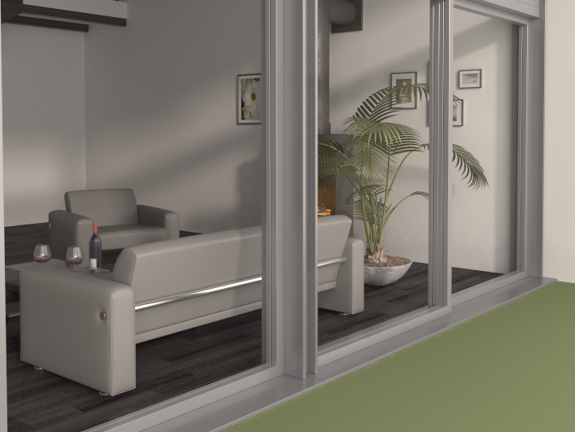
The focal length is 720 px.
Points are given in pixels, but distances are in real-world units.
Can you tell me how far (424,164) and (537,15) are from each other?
5.68 ft

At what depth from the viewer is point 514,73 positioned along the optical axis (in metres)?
6.09

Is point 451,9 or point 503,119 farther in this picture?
point 503,119

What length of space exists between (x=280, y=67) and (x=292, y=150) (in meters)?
0.43

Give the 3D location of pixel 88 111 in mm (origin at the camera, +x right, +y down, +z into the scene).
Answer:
(-2872, -1513, 10362)

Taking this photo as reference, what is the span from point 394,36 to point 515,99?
1.45 metres

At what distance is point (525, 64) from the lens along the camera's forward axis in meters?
5.96

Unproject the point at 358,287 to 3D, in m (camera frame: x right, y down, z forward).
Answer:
(0.48, 0.49, 4.97)

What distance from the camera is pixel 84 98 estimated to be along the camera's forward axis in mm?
10380

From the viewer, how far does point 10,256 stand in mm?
7417

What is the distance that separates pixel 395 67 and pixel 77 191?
129 inches

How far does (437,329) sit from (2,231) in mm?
2938

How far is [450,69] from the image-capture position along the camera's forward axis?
15.7ft

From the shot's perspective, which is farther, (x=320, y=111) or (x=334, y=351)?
(x=320, y=111)

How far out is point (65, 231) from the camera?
20.7 feet

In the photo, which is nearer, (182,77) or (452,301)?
(452,301)

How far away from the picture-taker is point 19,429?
3209 millimetres

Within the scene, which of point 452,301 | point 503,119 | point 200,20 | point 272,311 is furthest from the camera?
point 200,20

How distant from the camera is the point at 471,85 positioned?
21.1 feet

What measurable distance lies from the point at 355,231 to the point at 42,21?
536cm

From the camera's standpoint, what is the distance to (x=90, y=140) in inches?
409

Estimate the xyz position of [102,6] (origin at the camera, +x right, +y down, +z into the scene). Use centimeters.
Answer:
(-243, -274, 931)

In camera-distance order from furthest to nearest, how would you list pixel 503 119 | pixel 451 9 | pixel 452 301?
1. pixel 503 119
2. pixel 452 301
3. pixel 451 9
